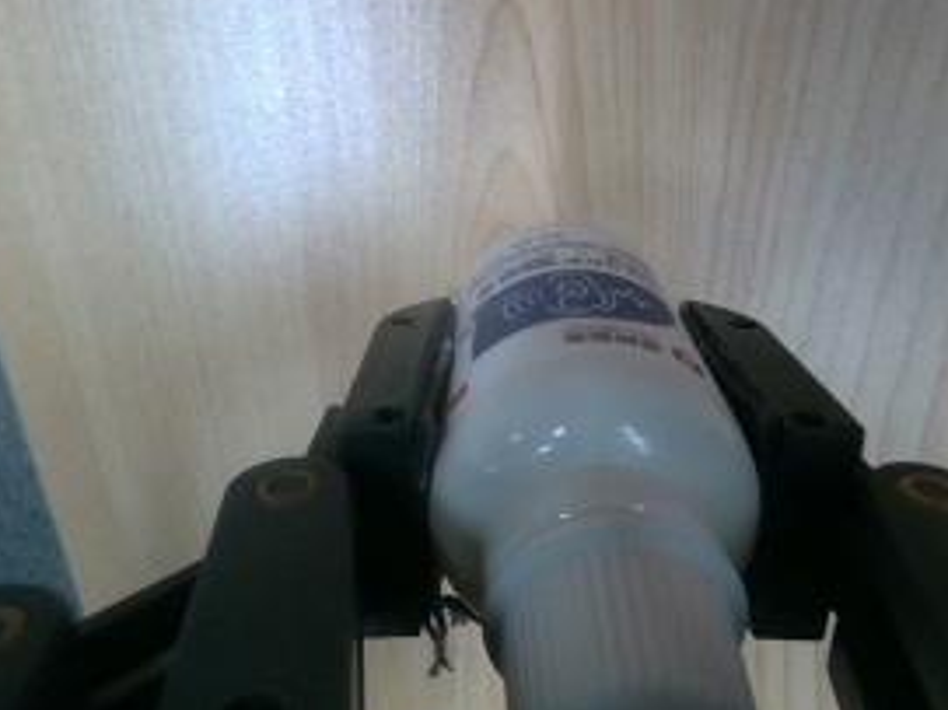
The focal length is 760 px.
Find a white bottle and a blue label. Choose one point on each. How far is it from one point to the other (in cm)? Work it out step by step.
White bottle: pixel (596, 480), depth ~ 6.8 cm
Blue label: pixel (557, 295), depth ~ 8.6 cm
Difference across the image ~ 1.7 cm
Depth difference = 8.6 - 6.8 = 1.8 cm
Total distance = sqrt(difference across the image**2 + depth difference**2) = sqrt(1.7**2 + 1.8**2) = 2.5 cm
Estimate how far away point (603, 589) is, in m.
0.059
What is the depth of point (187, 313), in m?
0.179
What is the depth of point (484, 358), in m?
0.082
